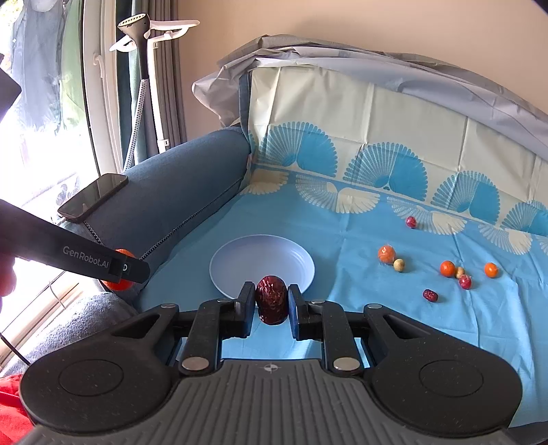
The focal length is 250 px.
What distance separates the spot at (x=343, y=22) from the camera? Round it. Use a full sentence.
Seen from the camera, the spot at (x=343, y=22) lies at a depth of 67cm.

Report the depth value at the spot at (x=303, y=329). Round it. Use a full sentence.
From the lens, the spot at (x=303, y=329) is about 9cm away.

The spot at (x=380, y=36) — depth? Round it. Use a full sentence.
Along the camera's viewing axis, the spot at (x=380, y=36) is 65cm out.

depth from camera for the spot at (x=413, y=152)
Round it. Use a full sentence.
The distance from the camera to the spot at (x=413, y=152) is 68cm.

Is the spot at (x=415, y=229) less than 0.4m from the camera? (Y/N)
N

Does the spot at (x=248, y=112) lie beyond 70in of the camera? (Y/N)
N

